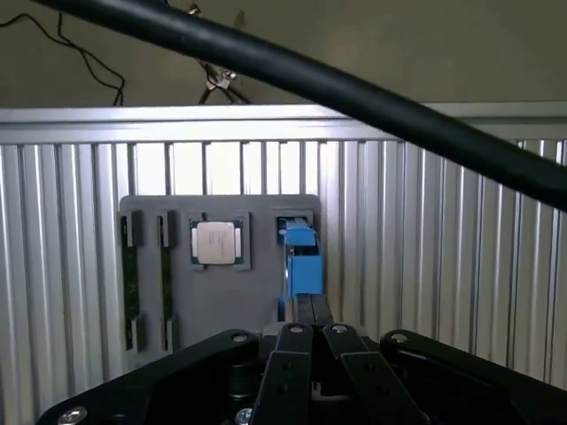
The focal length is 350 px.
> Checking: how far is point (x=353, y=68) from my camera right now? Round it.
Approx. 1.18m
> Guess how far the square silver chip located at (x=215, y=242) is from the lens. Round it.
Approx. 0.34m
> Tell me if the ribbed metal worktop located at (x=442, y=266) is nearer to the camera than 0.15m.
No
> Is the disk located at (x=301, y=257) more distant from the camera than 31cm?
No
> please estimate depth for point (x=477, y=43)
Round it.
Approx. 1.16m
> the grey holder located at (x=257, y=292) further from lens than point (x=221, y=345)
Yes
